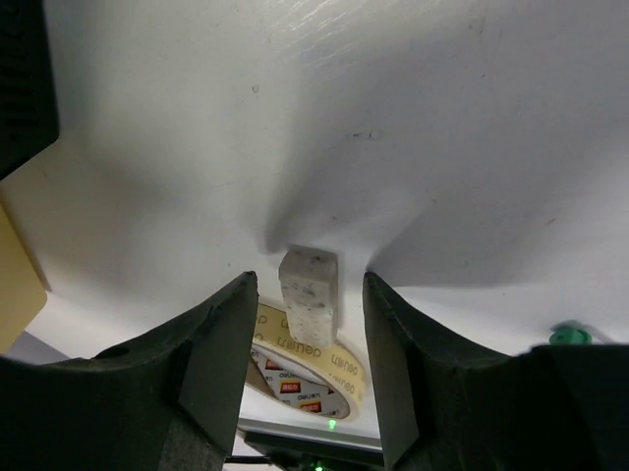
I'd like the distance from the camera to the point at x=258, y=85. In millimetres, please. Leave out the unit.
103
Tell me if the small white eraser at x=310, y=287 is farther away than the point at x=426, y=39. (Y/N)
Y
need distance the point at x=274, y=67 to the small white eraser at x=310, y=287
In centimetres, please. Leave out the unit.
7.9
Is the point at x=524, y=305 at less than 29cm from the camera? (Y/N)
Y
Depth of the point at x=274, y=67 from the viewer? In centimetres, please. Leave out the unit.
9.8
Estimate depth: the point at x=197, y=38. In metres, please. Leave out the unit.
0.098
